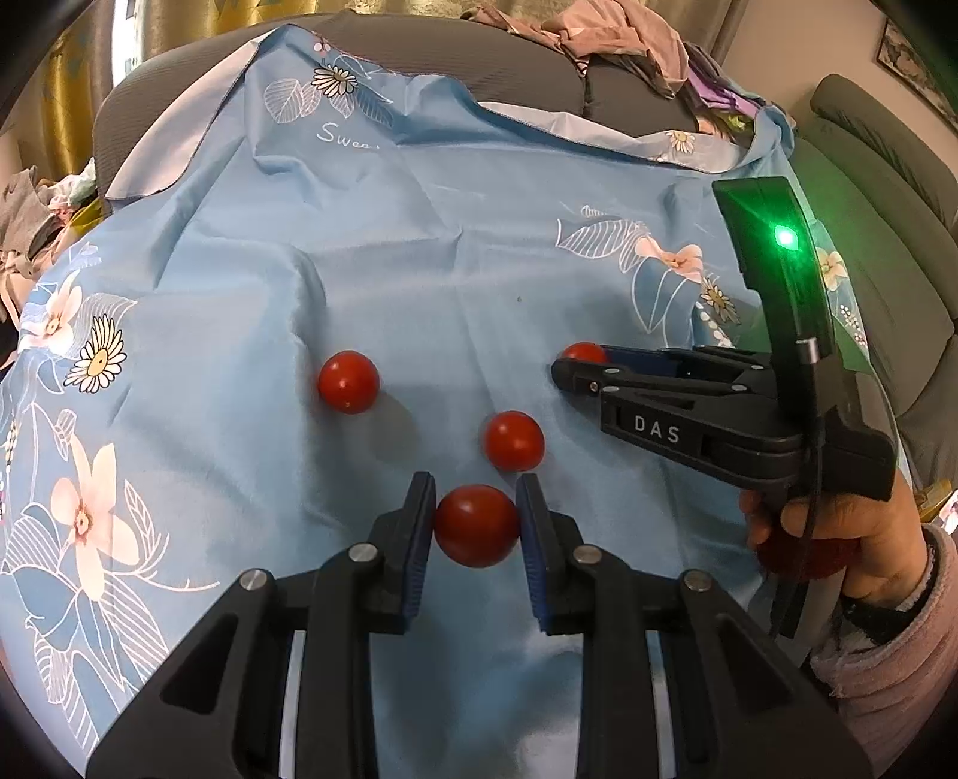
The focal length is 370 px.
The round tomato at (514, 442) measures 2.9 centimetres across.
The camera is separated from the red tomato at (477, 523) by 10.3 centimetres.
The actual distance between the blue flower-printed cloth at (351, 204) and the round tomato at (514, 442) is close to 20.8 centimetres.
